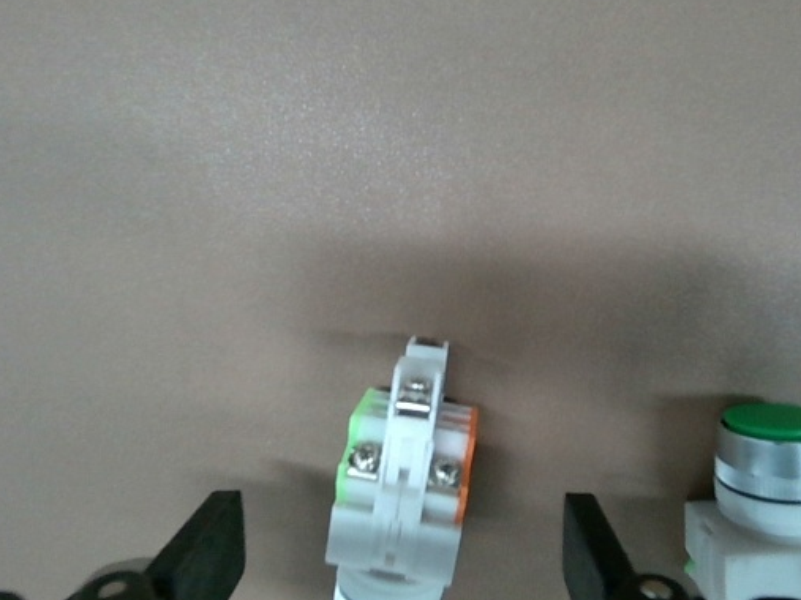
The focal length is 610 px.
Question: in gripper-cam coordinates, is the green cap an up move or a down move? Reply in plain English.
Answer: Nudge it up.

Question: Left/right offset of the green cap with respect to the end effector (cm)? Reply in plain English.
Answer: It comes to 9.5 cm to the right.

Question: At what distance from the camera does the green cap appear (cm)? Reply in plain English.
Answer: 15.2 cm or so.

